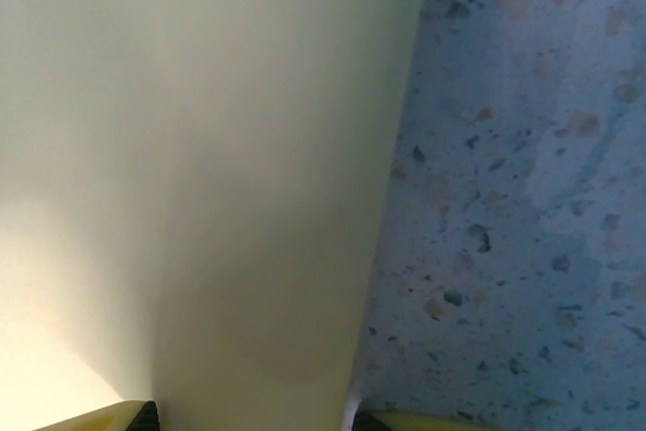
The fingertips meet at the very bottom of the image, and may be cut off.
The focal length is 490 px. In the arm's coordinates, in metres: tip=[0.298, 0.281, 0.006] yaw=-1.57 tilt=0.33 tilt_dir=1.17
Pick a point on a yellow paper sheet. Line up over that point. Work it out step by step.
Yellow paper sheet: at (171, 112)
Where the gripper would land: (264, 422)
Error right in the image ~ -0.015 m
Error up in the image ~ 0.058 m
Image right, in the arm's axes = (cos(yaw), sin(yaw)) = (cos(-1.57), sin(-1.57)) = (0.001, -1.000)
Image up, in the arm's axes = (-sin(yaw), cos(yaw)) = (1.000, 0.001)
Move = error right * image right + error up * image up = -0.015 * (0.001, -1.000) + 0.058 * (1.000, 0.001) = (0.058, 0.015) m
New position = tip + move = (0.298, 0.281) + (0.058, 0.015) = (0.356, 0.296) m
Distance to move = sqrt(0.058**2 + 0.015**2) = 0.060 m
Lined up already (within 0.02 m)? 0.060 >= 0.02, so no
